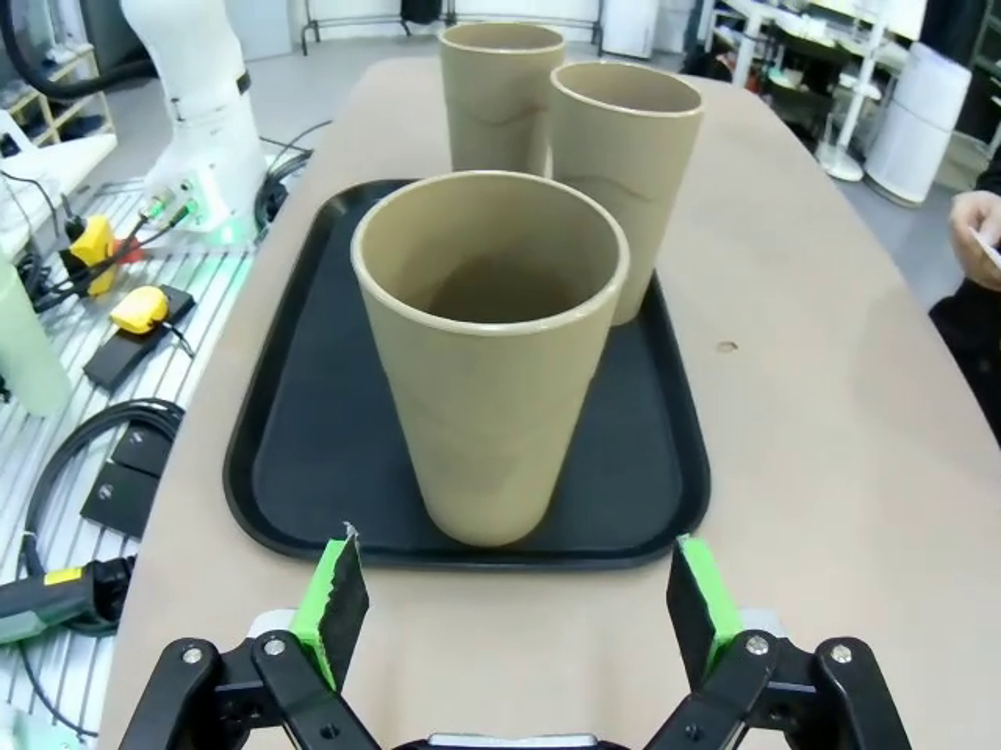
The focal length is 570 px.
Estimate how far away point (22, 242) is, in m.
0.60
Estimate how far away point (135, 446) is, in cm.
45.1
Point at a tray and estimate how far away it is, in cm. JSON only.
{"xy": [318, 460], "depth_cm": 30.1}
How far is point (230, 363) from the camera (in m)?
0.34
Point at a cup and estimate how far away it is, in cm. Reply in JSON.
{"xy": [491, 272], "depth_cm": 22.9}
